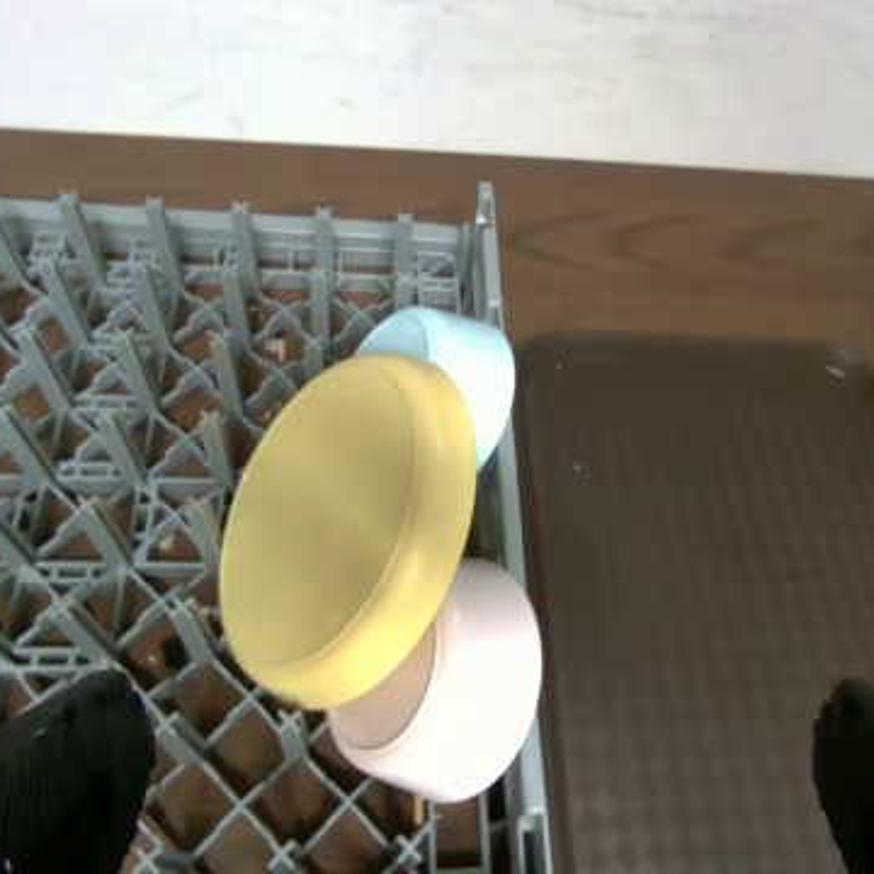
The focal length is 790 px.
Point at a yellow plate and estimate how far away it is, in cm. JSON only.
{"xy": [348, 520], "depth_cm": 36.2}
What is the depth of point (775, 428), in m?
0.584
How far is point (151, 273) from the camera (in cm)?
55.0
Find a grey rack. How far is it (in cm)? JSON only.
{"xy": [3, 372], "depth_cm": 51.5}
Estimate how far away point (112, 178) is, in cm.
62.5
